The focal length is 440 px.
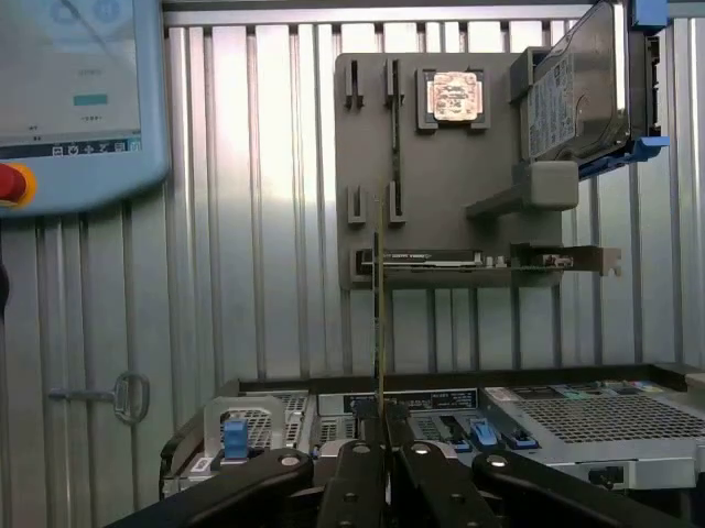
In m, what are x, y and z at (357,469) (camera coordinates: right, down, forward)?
(0.001, 0.045, 0.097)

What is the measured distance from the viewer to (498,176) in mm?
397

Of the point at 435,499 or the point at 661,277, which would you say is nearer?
the point at 435,499

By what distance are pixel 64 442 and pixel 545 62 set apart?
20.81 inches

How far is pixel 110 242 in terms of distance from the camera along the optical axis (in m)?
0.397

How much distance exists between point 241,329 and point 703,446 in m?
0.345

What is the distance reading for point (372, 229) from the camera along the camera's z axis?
1.282ft

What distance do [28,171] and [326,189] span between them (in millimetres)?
248

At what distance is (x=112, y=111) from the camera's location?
0.362 meters

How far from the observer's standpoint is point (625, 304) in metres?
0.409

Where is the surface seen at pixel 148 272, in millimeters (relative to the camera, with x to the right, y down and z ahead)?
(-187, 3, 397)

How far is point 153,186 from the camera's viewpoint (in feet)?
1.207

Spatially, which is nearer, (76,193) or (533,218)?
(76,193)

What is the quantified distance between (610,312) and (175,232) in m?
0.415

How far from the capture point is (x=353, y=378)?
1.278 feet

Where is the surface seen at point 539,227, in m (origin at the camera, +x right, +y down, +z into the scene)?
(0.173, -0.039, 0.399)

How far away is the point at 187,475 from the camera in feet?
0.784

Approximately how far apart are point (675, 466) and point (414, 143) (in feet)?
0.983

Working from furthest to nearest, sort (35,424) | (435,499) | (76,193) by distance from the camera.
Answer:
(35,424) > (76,193) > (435,499)

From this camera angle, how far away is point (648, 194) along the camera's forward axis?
0.410 metres

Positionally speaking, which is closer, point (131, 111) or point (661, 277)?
point (131, 111)

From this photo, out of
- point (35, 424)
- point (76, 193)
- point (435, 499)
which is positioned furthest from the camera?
point (35, 424)

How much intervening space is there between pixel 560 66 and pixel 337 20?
20.5cm
